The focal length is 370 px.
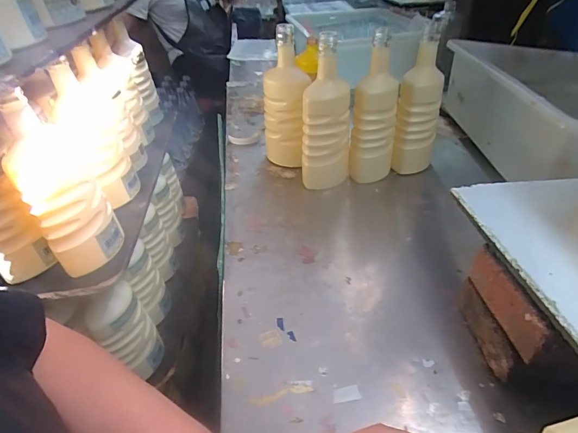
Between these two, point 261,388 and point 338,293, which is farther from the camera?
point 338,293

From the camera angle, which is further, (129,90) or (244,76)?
(244,76)

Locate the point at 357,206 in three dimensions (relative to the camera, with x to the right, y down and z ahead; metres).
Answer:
(0.120, -0.018, 0.651)

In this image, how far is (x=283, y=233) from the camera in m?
0.60

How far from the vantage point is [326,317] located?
1.505ft

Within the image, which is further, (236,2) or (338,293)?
(236,2)

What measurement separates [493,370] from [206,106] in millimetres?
1434

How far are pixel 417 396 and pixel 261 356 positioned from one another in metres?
0.17

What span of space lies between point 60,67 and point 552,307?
632 mm

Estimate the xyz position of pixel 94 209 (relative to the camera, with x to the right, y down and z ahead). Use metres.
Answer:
(-0.252, -0.010, 0.480)

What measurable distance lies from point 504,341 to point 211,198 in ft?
3.52

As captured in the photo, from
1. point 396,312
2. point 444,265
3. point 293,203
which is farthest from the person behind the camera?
point 293,203

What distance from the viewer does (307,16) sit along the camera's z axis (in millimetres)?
1157

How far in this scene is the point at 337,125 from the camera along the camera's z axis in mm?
620

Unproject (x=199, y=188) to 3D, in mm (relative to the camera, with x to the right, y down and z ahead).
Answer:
(-320, -100, 1317)

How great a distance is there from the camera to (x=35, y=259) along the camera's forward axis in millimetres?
499

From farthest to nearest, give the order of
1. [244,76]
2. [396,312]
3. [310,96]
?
1. [244,76]
2. [310,96]
3. [396,312]

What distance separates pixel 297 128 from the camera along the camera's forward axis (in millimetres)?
697

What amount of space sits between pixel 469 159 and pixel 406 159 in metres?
0.16

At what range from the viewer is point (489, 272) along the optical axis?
389 millimetres

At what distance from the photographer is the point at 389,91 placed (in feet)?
2.00

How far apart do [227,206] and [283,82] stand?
23.6cm

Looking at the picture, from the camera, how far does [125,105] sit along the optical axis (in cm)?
66.1
